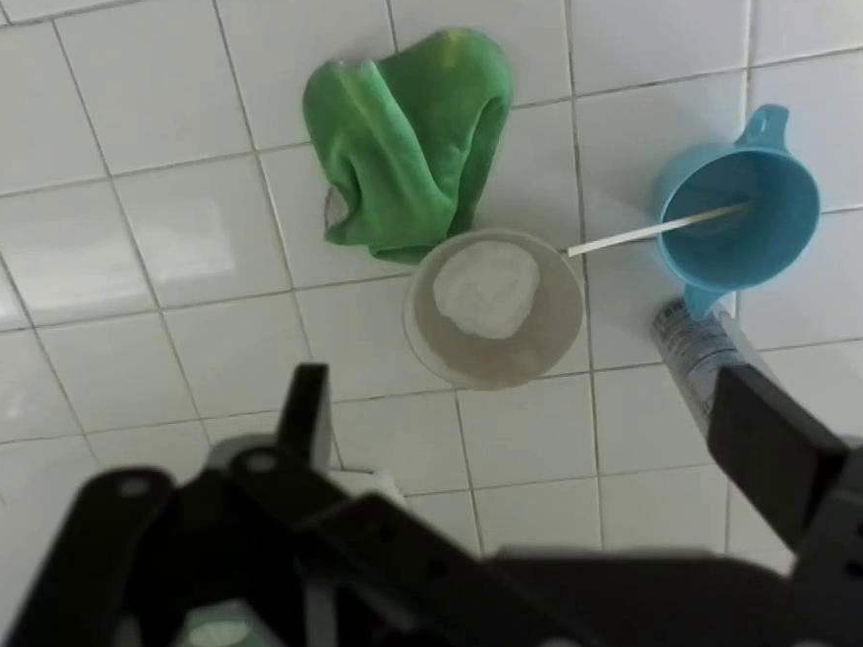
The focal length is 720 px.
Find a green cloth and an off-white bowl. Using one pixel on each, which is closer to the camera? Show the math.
Green cloth: pixel (407, 114), depth ≈ 48.1 cm
Off-white bowl: pixel (480, 363), depth ≈ 54.0 cm
Depths: 48.1 < 54.0
Closer: green cloth
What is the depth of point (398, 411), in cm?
61.5
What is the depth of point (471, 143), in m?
0.491
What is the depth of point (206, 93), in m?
0.496
